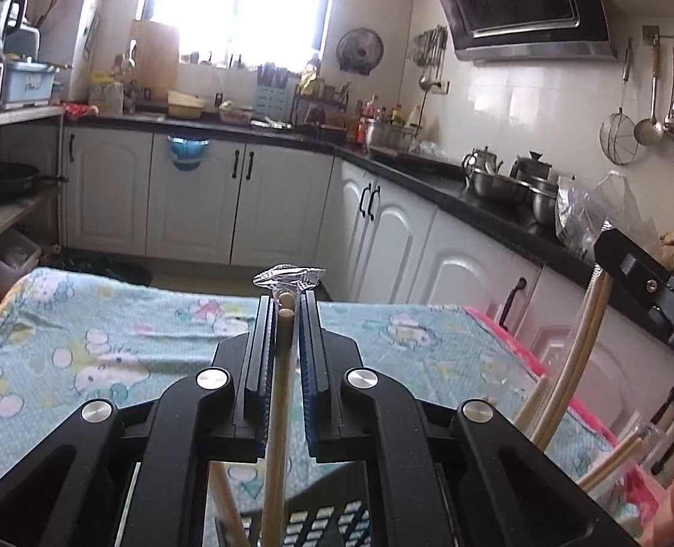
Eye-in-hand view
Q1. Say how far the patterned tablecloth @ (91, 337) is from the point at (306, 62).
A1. Approx. 2.08 m

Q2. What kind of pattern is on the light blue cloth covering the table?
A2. It has a printed pattern of cartoon characters.

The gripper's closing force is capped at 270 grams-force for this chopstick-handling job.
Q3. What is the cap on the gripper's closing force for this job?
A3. 270 grams-force

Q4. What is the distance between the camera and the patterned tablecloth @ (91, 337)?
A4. Approx. 0.37 m

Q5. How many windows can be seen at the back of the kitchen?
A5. There is one window.

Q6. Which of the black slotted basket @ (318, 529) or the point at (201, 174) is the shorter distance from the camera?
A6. The black slotted basket @ (318, 529)

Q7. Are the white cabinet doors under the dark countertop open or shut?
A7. Shut

